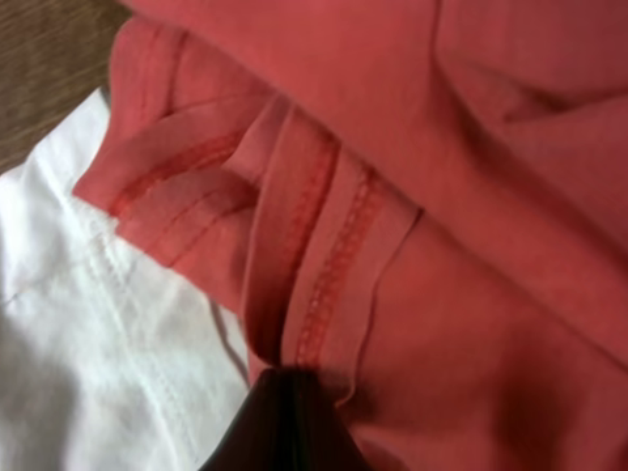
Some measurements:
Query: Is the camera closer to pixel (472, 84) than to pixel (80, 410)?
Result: yes
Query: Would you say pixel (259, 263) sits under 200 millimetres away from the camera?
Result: yes
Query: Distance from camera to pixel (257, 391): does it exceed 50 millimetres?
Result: yes
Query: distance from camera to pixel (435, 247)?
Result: 90 millimetres
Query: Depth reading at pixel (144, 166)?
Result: 98 millimetres
